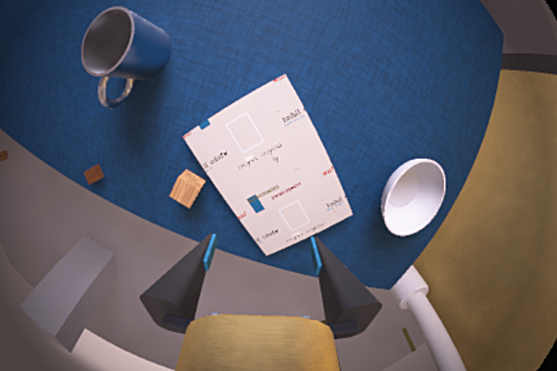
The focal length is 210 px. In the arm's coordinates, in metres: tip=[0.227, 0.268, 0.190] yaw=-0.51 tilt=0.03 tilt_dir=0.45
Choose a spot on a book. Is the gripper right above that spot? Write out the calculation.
Book: pixel (271, 166)
Spot straight below the gripper: (263, 178)
Gap right in the picture ≈ 0.009 m
Gap up in the picture ≈ 0.014 m
Picture right, in the arm's axes = (cos(yaw), sin(yaw)) = (cos(-0.51), sin(-0.51)) = (0.873, -0.488)
Picture up, in the arm's axes = (-sin(yaw), cos(yaw)) = (0.488, 0.873)
Move = gap right * picture right + gap up * picture up = 0.009 * (0.873, -0.488) + 0.014 * (0.488, 0.873) = (0.015, 0.008) m
Target = tip + move = (0.227, 0.268) + (0.015, 0.008) = (0.242, 0.276) m
Length of the move = sqrt(0.015^2 + 0.008^2) = 0.017 m
Lined up (within 0.02 m)? 0.017 < 0.02, so yes
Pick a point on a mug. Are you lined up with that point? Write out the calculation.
Mug: pixel (113, 44)
Spot straight below the gripper: (263, 178)
Gap right in the picture ≈ -0.187 m
Gap up in the picture ≈ 0.178 m
Picture right, in the arm's axes = (cos(yaw), sin(yaw)) = (cos(-0.51), sin(-0.51)) = (0.873, -0.488)
Picture up, in the arm's axes = (-sin(yaw), cos(yaw)) = (0.488, 0.873)
Move = gap right * picture right + gap up * picture up = -0.187 * (0.873, -0.488) + 0.178 * (0.488, 0.873) = (-0.076, 0.247) m
Target = tip + move = (0.227, 0.268) + (-0.076, 0.247) = (0.151, 0.515) m
Length of the move = sqrt((-0.076)^2 + 0.247^2) = 0.258 m
Lined up (within 0.02 m)? 0.258 >= 0.02, so no
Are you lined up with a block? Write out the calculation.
Block: pixel (187, 188)
Spot straight below the gripper: (263, 178)
Gap right in the picture ≈ -0.093 m
Gap up in the picture ≈ -0.011 m
Picture right, in the arm's axes = (cos(yaw), sin(yaw)) = (cos(-0.51), sin(-0.51)) = (0.873, -0.488)
Picture up, in the arm's axes = (-sin(yaw), cos(yaw)) = (0.488, 0.873)
Move = gap right * picture right + gap up * picture up = -0.093 * (0.873, -0.488) + (-0.011) * (0.488, 0.873) = (-0.087, 0.036) m
Target = tip + move = (0.227, 0.268) + (-0.087, 0.036) = (0.140, 0.304) m
Length of the move = sqrt((-0.087)^2 + 0.036^2) = 0.094 m
Lined up (within 0.02 m)? 0.094 >= 0.02, so no
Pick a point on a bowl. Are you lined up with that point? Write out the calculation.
Bowl: pixel (413, 195)
Spot straight below the gripper: (263, 178)
Gap right in the picture ≈ 0.245 m
Gap up in the picture ≈ -0.028 m
Picture right, in the arm's axes = (cos(yaw), sin(yaw)) = (cos(-0.51), sin(-0.51)) = (0.873, -0.488)
Picture up, in the arm's axes = (-sin(yaw), cos(yaw)) = (0.488, 0.873)
Move = gap right * picture right + gap up * picture up = 0.245 * (0.873, -0.488) + (-0.028) * (0.488, 0.873) = (0.200, -0.144) m
Target = tip + move = (0.227, 0.268) + (0.200, -0.144) = (0.427, 0.124) m
Length of the move = sqrt(0.200^2 + (-0.144)^2) = 0.246 m
Lined up (within 0.02 m)? 0.246 >= 0.02, so no
